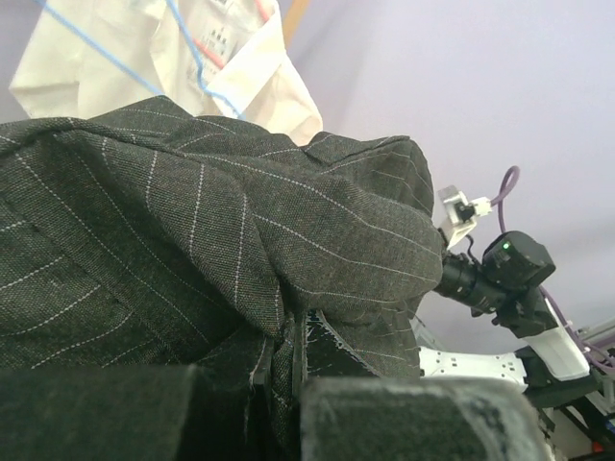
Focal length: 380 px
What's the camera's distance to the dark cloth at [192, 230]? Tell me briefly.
Looks like 3.6 inches.
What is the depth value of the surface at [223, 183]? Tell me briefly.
Approximately 3.8 inches.
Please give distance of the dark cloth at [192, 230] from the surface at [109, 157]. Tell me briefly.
I'd say 1.0 inches.
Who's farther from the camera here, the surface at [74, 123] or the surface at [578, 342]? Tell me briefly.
That's the surface at [578, 342].
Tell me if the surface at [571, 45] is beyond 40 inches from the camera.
no
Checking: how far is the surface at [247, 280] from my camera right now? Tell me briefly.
I'd estimate 3.8 inches.
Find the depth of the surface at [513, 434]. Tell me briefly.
Its depth is about 1.2 inches.
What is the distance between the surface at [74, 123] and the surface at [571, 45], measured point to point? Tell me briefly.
Just about 32.1 inches.
